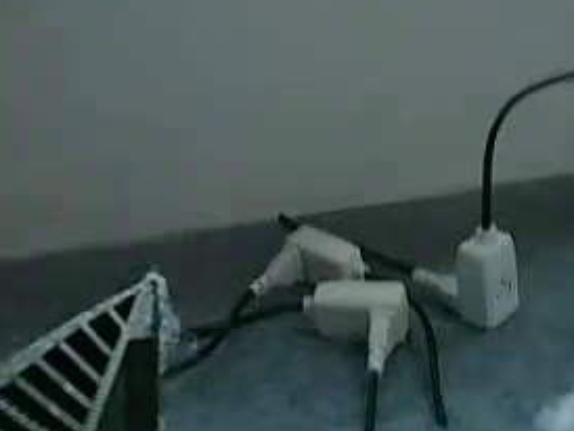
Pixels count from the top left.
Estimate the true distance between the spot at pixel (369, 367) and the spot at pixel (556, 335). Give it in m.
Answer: 0.100 m
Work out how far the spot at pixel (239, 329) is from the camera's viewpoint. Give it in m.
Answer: 0.536 m
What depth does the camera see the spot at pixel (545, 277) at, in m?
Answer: 0.543 m
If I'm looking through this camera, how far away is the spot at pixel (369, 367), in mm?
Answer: 469 mm
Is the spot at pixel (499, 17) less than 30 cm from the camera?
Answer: no
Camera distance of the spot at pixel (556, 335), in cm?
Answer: 49.7 cm
